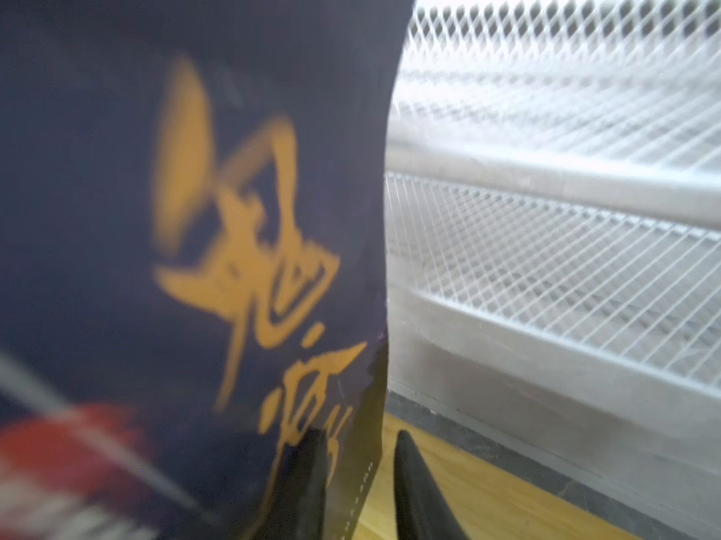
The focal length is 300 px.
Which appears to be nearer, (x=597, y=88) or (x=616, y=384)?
(x=597, y=88)

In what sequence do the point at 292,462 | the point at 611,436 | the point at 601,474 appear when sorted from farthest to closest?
the point at 601,474 > the point at 611,436 > the point at 292,462

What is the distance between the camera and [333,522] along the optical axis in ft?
0.375

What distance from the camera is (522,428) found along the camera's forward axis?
1.196ft

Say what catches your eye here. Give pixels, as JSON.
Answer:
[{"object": "white wire mesh basket", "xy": [602, 257]}]

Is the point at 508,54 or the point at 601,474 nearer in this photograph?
the point at 508,54

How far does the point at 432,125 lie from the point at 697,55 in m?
0.136

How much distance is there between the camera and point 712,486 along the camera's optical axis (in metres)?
0.288

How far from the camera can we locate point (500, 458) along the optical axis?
36.5cm

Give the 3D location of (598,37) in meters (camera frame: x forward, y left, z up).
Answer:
(0.161, -0.126, 0.115)

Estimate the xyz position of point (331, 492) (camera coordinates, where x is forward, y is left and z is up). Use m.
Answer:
(0.108, 0.010, -0.075)

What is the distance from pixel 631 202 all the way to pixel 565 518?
0.593 ft

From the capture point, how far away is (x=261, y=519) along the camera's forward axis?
7.8cm

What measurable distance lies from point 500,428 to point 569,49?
0.373 metres

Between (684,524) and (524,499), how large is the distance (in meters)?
0.319

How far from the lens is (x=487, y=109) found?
0.206 meters

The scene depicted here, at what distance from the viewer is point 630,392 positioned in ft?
0.917

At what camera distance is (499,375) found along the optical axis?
0.347 metres
